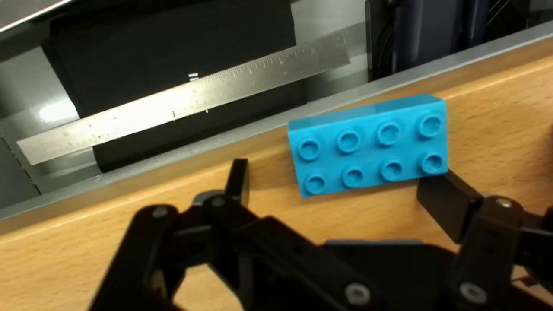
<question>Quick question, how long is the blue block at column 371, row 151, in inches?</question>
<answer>~2.5 inches.</answer>
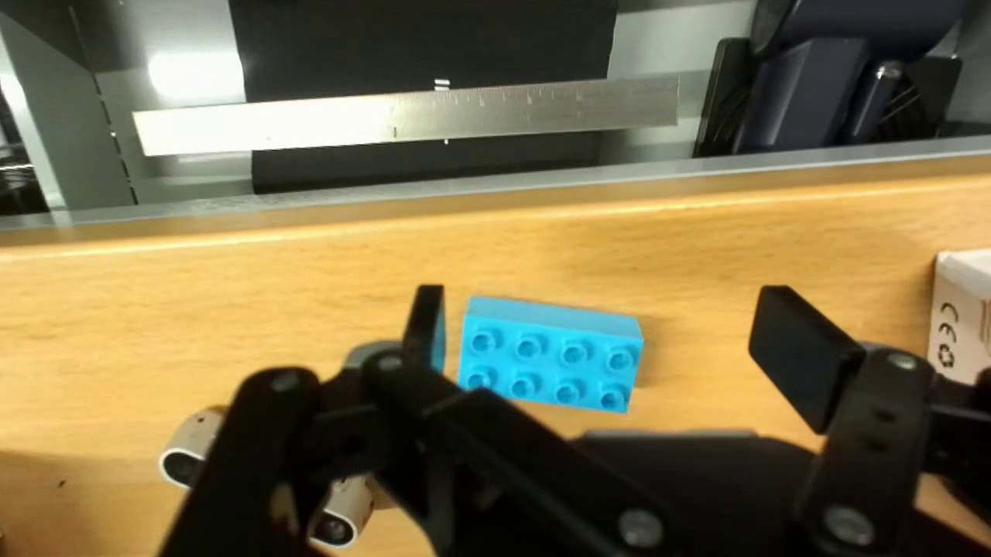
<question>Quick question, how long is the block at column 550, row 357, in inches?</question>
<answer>~2.6 inches.</answer>
